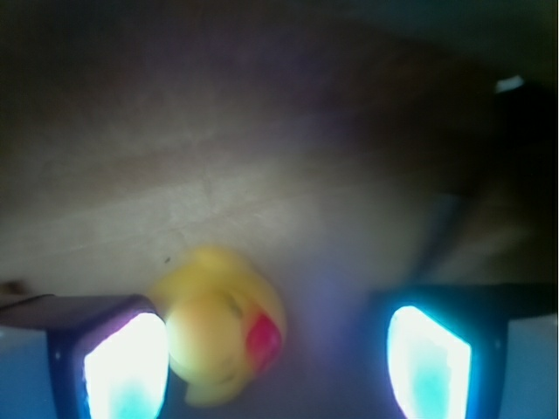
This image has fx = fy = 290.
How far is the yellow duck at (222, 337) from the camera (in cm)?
7.8
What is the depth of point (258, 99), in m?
0.075
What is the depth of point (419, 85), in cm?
7.8
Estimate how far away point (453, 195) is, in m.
0.084
